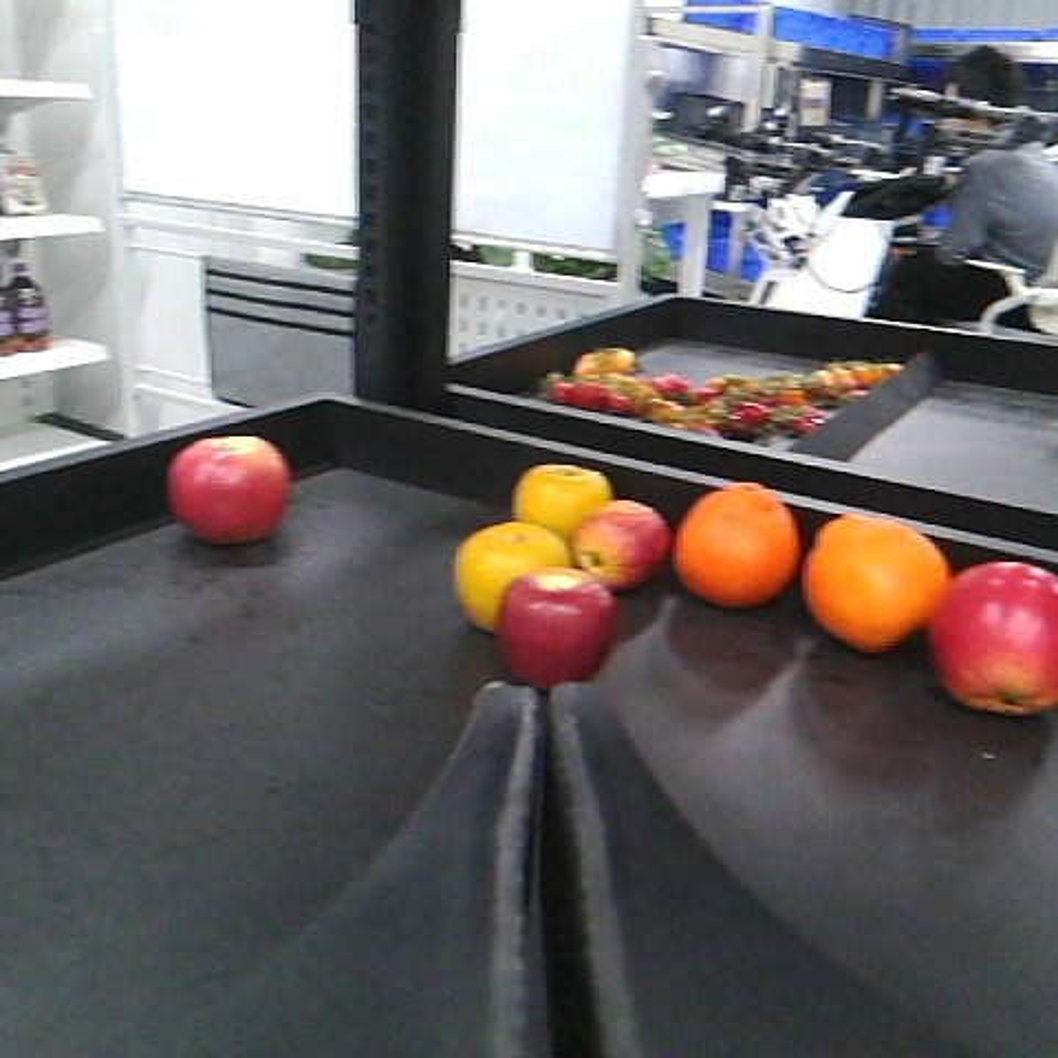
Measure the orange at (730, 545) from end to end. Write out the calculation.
Real span: about 9.4 cm
Opposite edges: (675, 545), (801, 545)
Apparent span = 801 - 675 = 126 px
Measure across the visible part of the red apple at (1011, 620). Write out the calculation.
Real span: about 9.4 cm
Opposite edges: (1011, 563), (1011, 713)
Apparent span = 713 - 563 = 150 px
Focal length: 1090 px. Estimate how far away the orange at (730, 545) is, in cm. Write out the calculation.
Distance = focal length * real span / apparent span = 1090 * 9.4 / 126 = 81.3 cm
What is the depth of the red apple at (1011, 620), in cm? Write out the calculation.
Distance = focal length * real span / apparent span = 1090 * 9.4 / 150 = 68.3 cm
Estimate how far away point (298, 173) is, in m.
2.039
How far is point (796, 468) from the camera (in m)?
0.970
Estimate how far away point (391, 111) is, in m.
1.032
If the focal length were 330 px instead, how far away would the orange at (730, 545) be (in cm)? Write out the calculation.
Distance = focal length * real span / apparent span = 330 * 9.4 / 126 = 24.6 cm
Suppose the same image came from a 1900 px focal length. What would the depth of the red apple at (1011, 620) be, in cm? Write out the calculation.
Distance = focal length * real span / apparent span = 1900 * 9.4 / 150 = 119.1 cm
